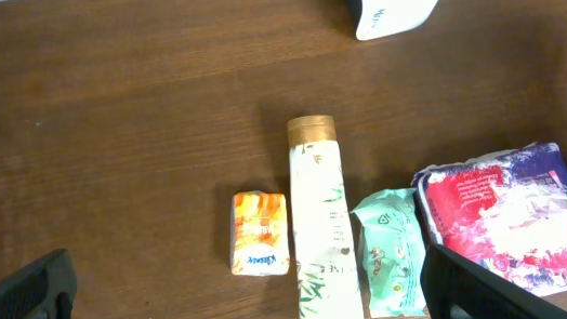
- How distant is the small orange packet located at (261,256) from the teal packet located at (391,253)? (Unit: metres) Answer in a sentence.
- The teal packet located at (391,253) and the small orange packet located at (261,256) are 0.118 m apart.
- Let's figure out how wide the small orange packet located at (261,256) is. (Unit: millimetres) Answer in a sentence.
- Side to side, the width of the small orange packet located at (261,256) is about 54 mm.
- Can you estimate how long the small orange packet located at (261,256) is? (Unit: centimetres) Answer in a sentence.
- The true length of the small orange packet located at (261,256), not its pixel size, is 7.8 cm.
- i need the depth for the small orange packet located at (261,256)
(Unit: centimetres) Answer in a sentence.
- The small orange packet located at (261,256) appears at a camera distance of 33.4 cm.
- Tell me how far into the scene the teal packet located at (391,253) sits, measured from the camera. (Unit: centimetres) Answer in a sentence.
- The distance between the lens and the teal packet located at (391,253) is 31.4 cm.
